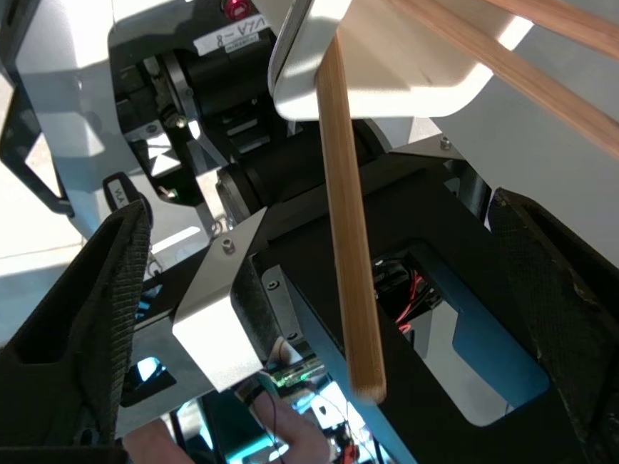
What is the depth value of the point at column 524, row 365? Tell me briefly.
Estimated at 31.9 cm.
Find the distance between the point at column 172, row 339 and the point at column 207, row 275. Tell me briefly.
6.1 cm
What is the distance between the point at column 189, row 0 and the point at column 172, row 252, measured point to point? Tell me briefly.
Estimated: 41.2 cm.
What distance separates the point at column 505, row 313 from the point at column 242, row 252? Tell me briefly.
20.5 cm or so.
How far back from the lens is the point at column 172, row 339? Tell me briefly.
The camera is 37.5 cm from the point at column 172, row 339.
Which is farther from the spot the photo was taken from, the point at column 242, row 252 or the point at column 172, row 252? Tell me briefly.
That's the point at column 172, row 252.
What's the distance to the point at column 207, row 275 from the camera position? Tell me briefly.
The camera is 37.7 cm from the point at column 207, row 275.
